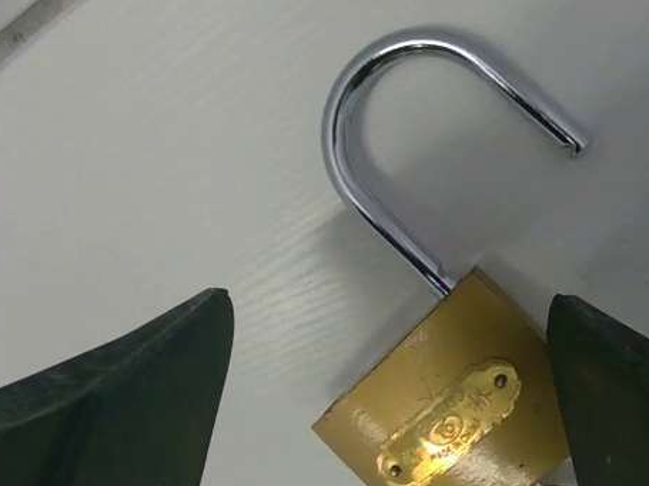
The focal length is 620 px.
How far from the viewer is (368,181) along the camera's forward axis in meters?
0.166

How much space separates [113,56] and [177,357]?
11.1 centimetres

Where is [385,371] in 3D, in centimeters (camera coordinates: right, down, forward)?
(1.6, 3.2, 15.5)

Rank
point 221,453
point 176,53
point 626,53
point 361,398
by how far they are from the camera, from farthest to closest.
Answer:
point 221,453 > point 176,53 > point 361,398 > point 626,53

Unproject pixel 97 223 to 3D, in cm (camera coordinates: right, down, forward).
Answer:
(-7.0, -0.6, 20.3)

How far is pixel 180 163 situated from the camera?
18.7 centimetres

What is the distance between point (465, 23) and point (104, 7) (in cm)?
10.6

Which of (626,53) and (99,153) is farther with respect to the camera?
(99,153)

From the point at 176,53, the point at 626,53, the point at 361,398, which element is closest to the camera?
the point at 626,53

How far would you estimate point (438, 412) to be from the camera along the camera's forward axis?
15.1 cm

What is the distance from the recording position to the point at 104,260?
20.5 cm

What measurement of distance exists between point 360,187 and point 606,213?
6.3 centimetres

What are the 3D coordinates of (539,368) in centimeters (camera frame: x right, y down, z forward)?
(5.2, 3.0, 14.5)

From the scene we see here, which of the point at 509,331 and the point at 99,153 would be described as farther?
the point at 99,153

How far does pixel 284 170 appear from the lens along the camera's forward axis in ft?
0.573

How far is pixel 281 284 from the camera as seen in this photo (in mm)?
182

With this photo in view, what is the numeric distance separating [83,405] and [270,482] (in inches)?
5.03

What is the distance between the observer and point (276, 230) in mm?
180

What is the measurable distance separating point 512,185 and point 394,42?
1.84 inches

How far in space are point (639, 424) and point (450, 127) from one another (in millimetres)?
89

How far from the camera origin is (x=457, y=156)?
0.510ft

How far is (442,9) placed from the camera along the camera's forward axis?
15.0 centimetres
